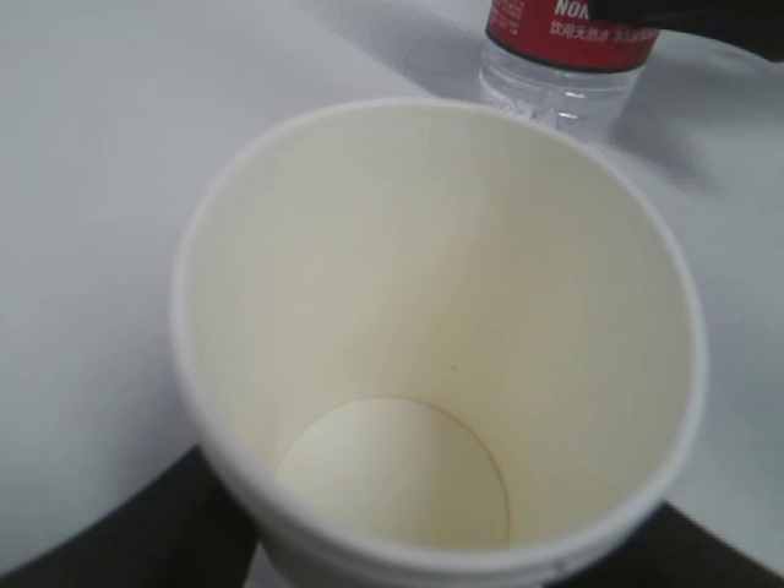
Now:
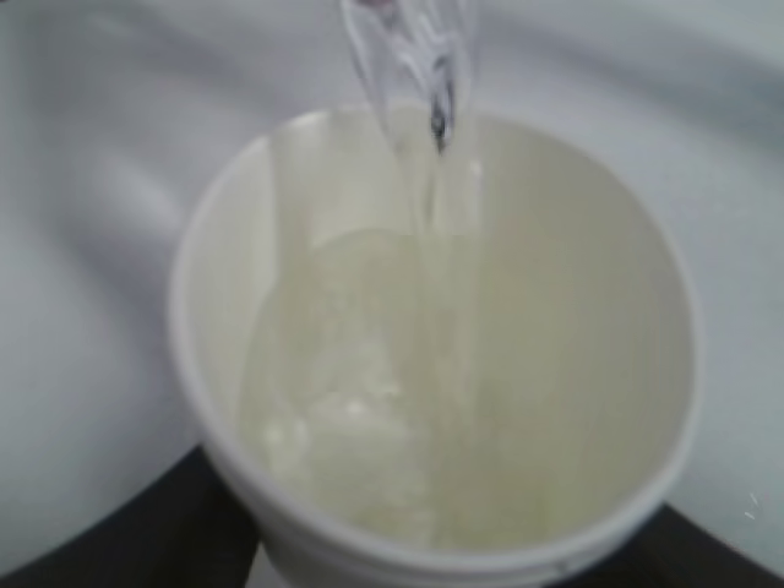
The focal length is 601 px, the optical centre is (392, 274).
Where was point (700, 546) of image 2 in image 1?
on the gripper
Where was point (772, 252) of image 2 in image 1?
[768, 155]
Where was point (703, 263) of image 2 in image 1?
[697, 153]
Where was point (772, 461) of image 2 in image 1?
[736, 285]
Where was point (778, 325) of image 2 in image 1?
[763, 201]
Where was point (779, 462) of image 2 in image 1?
[743, 288]
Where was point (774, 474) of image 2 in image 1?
[736, 294]
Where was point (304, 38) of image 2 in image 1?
out of view
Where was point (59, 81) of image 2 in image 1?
out of view
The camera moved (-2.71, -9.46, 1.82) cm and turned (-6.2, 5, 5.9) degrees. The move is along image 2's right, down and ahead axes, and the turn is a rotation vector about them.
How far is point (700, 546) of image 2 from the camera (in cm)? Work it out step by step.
In image 1: it moves with the camera, so can't triangulate
Estimated depth ≈ 7.5 cm
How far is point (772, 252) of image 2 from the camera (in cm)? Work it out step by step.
In image 1: (768, 155)
Lens distortion: small
Corrected for the turn = (768, 155) rotated by (6.2, -5, -5.9) degrees = (692, 58)
Parallax in y = 58 - 252 = -194 px
Pixels from centre = 58 - 274 = -216 px
Depth = (focal length × move down - pixels from centre × move ahead) / parallax = (601 × (-9.46) - (-216) × 1.82) / (-194) = (-5685.46 - (-393.12)) / (-194) = -5292.34 / (-194) = 27.3 cm
